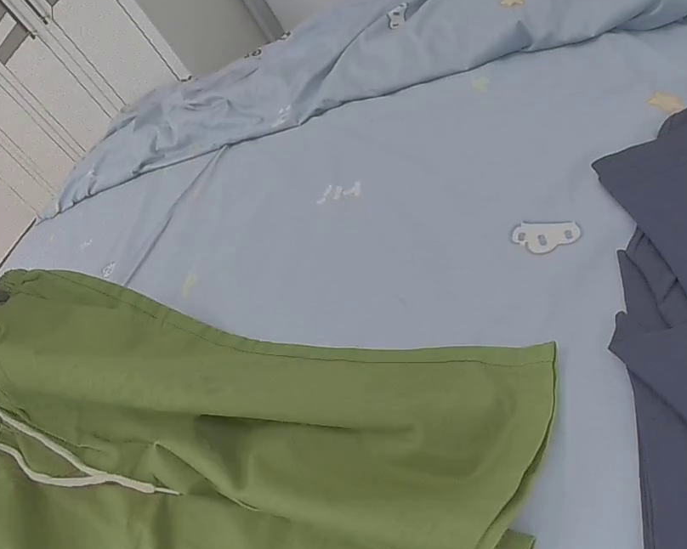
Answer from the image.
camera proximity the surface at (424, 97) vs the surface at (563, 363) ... The surface at (563, 363)
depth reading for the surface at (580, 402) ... 0.23 m
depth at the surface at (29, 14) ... 1.19 m
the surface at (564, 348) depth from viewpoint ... 0.26 m
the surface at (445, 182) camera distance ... 0.42 m
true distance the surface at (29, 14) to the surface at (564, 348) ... 1.78 m
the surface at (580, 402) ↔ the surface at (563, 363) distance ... 0.03 m
